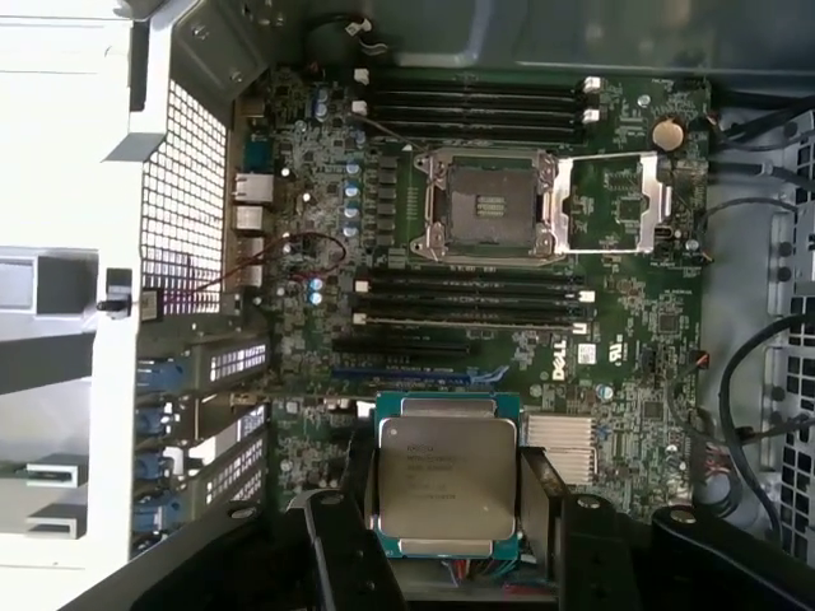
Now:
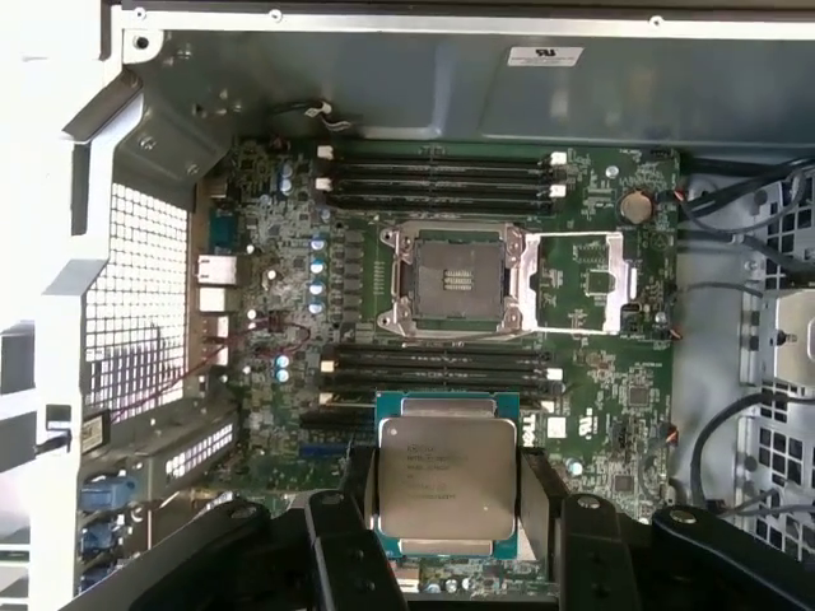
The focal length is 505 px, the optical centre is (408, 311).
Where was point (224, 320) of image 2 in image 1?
[259, 241]
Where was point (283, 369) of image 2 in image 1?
[316, 292]
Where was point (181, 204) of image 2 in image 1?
[221, 118]
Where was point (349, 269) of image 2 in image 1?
[383, 194]
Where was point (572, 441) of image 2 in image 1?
[602, 367]
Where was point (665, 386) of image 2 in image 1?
[694, 313]
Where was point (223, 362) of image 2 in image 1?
[257, 283]
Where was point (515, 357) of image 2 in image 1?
[546, 282]
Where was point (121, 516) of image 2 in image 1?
[169, 403]
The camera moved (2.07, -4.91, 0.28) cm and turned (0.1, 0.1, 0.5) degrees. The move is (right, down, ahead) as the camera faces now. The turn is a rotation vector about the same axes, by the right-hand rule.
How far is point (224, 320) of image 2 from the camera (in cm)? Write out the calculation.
Same point in image 1: (259, 241)
Lens distortion: small
With the camera's turn undone = (259, 241) rotated by (-0.1, -0.1, -0.5) degrees = (257, 243)
Disparity in y = 243 - 320 = -77 px
Pixels from centre = 243 - 311 = -68 px
Depth = (focal length * move down - pixels from centre * move ahead) / disparity = (505 * (-4.91) - (-68) * 0.28) / (-77) = (-2479.55 - (-19.04)) / (-77) = -2460.51 / (-77) = 32.0 cm
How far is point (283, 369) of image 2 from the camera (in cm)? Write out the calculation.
Same point in image 1: (316, 292)
Lens distortion: small
With the camera's turn undone = (316, 292) rotated by (-0.1, -0.1, -0.5) degrees = (315, 294)
Disparity in y = 294 - 369 = -75 px
Pixels from centre = 294 - 311 = -17 px
Depth = (focal length * move down - pixels from centre * move ahead) / disparity = (505 * (-4.91) - (-17) * 0.28) / (-75) = (-2479.55 - (-4.76)) / (-75) = -2474.79 / (-75) = 33.0 cm
